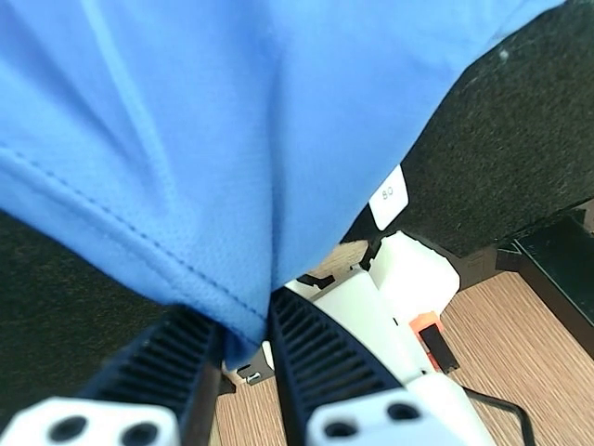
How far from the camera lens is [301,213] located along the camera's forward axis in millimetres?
128

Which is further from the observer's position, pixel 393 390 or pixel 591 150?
pixel 591 150

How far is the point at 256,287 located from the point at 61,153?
0.062 m

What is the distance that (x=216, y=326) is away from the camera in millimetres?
109

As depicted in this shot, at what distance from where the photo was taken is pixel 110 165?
111mm

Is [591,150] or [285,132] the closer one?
[285,132]

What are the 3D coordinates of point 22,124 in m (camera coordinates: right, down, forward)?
(-0.066, -0.023, 0.107)

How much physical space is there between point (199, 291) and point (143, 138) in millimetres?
43

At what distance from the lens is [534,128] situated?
0.172 metres

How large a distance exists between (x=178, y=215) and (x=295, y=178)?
0.116 ft

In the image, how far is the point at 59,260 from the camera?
0.512 feet

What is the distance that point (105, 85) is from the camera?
107 millimetres

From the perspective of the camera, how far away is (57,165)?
0.109 metres

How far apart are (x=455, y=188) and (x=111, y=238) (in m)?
0.142

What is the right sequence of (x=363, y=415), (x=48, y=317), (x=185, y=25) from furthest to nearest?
(x=48, y=317), (x=185, y=25), (x=363, y=415)

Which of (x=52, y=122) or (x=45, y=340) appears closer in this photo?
(x=52, y=122)

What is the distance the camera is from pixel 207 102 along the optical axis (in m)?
0.113

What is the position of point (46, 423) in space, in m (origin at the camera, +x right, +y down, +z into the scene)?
(-0.040, 0.035, 0.071)

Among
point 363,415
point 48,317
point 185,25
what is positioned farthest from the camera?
point 48,317

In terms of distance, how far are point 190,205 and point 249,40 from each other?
0.151 feet

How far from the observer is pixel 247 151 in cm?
11.8

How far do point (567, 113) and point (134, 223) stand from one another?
0.171m

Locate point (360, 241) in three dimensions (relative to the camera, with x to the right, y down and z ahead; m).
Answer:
(0.034, 0.011, 0.192)
